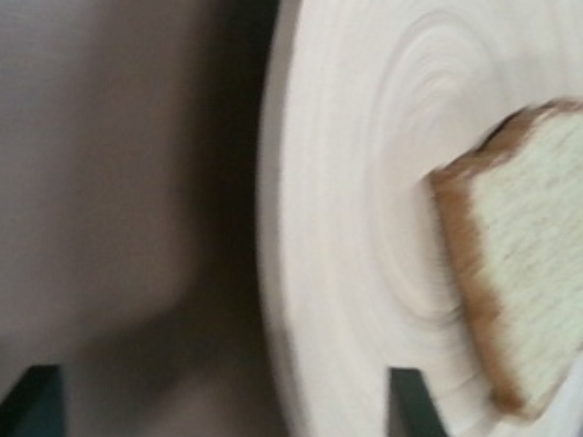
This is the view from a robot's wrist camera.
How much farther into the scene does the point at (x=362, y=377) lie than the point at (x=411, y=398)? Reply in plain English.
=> The point at (x=362, y=377) is farther by 10.9 cm.
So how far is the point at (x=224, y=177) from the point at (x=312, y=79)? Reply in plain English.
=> Around 4.6 cm.
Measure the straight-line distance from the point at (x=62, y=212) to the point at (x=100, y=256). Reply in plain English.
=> The distance is about 1.7 cm.
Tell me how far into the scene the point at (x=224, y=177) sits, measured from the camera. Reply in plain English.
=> The depth is 22.6 cm.
